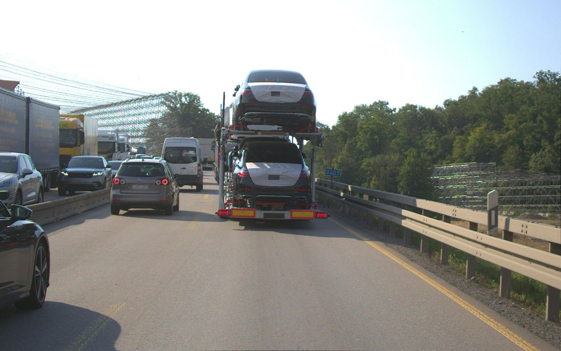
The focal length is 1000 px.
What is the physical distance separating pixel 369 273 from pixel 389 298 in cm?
248

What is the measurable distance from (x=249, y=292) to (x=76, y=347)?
12.3 feet

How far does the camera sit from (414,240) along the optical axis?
2045 cm

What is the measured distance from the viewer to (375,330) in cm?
908

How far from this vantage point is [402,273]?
13940 millimetres

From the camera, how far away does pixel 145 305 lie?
10.5 m

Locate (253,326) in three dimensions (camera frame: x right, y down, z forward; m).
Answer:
(-0.23, 1.41, 9.24)

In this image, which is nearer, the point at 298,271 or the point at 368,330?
the point at 368,330

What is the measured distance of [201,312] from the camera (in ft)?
33.3

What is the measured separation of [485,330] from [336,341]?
4.80ft

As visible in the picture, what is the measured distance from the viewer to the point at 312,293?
11584 millimetres

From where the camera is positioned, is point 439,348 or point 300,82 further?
point 300,82

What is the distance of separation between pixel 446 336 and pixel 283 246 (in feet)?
30.7

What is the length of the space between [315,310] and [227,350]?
2.46 m

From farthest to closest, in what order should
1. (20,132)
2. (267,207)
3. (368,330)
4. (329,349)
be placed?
(20,132)
(267,207)
(368,330)
(329,349)

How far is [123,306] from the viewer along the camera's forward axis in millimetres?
10368

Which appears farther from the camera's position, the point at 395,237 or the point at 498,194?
the point at 395,237

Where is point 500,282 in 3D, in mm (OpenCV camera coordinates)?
(3149, 1554, 14245)

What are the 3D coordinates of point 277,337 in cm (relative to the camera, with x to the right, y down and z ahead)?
(-1, 143, 868)

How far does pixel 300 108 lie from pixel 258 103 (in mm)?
957

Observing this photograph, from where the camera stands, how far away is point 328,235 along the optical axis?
21185 mm

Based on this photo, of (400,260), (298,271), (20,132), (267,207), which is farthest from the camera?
(20,132)

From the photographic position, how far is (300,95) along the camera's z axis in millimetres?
22499
